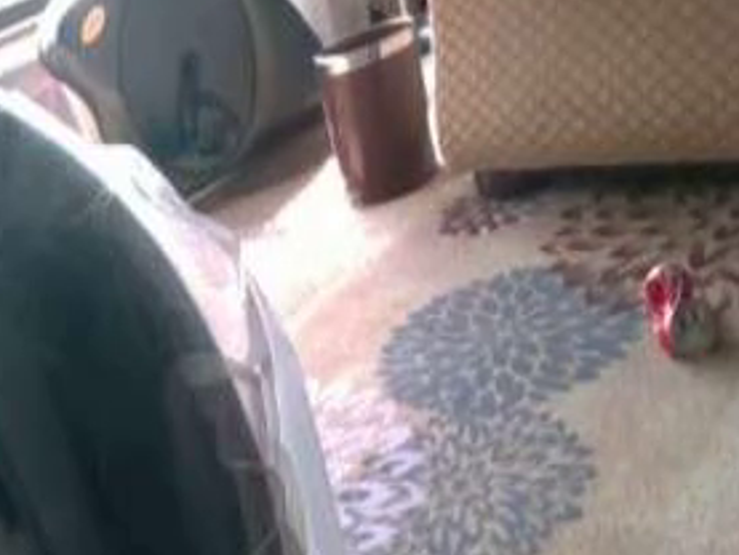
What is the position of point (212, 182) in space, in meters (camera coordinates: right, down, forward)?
(-0.428, -0.189, 2.307)

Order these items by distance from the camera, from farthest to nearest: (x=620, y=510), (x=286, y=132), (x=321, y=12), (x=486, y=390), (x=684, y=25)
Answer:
(x=321, y=12)
(x=286, y=132)
(x=684, y=25)
(x=486, y=390)
(x=620, y=510)

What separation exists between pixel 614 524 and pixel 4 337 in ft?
2.50

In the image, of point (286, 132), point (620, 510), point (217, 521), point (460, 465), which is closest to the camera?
point (217, 521)

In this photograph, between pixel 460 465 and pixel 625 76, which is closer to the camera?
pixel 460 465

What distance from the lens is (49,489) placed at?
0.21 m

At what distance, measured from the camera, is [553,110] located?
149.3cm

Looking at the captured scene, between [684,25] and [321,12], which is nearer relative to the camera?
[684,25]

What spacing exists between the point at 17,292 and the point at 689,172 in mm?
1438

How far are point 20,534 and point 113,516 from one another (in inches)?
1.13

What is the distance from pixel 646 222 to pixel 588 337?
0.939 ft

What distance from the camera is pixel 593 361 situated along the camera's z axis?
111.3cm

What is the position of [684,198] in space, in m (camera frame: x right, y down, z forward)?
(0.474, -0.086, 1.421)

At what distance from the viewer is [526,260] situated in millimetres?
1407

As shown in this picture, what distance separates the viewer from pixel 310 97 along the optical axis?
260.0 cm

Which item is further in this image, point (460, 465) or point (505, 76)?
point (505, 76)

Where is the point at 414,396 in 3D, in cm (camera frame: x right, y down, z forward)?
(5.6, 12.0, 116.6)

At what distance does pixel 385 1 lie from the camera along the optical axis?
3.41 meters

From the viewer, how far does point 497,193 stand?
1.67m

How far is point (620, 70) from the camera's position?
4.630ft

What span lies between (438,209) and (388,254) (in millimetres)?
167

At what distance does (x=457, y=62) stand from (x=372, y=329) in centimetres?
43.9

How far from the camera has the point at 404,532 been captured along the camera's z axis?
944mm
